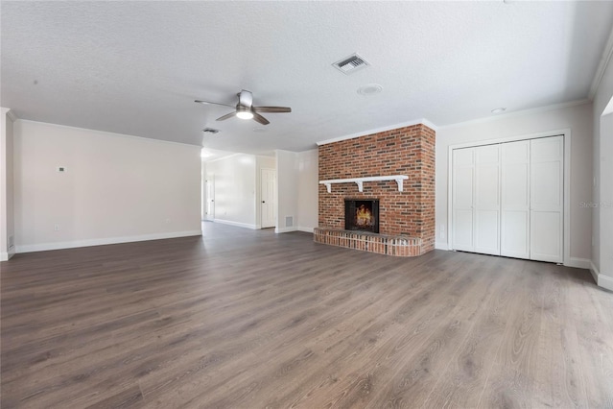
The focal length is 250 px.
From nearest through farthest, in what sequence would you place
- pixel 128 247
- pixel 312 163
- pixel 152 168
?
pixel 128 247
pixel 152 168
pixel 312 163

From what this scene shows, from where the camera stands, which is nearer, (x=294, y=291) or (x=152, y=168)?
(x=294, y=291)

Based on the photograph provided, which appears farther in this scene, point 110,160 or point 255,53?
point 110,160

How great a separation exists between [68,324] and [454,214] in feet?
19.3

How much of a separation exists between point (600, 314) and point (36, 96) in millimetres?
7399

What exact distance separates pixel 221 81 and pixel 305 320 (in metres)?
2.97

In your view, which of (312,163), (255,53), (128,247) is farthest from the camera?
(312,163)

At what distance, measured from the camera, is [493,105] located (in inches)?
156

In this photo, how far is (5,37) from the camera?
2.33 meters

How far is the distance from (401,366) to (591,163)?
4495 millimetres

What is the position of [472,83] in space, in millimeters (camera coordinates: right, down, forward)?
(2133, -1559, 3218)

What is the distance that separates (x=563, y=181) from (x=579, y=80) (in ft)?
5.15

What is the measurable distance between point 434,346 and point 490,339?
19.5 inches

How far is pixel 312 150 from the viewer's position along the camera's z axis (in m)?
7.79

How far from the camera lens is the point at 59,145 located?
5.31 metres

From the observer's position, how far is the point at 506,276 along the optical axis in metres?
3.44

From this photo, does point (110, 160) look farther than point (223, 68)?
Yes

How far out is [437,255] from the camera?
4.66 metres

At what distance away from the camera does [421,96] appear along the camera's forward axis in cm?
364

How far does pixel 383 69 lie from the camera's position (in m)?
2.89

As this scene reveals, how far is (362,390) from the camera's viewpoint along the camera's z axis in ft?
4.69

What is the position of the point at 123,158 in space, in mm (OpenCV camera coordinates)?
(-4436, -1100, 6066)

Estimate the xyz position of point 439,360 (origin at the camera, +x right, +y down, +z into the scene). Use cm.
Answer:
(91, 106, 170)
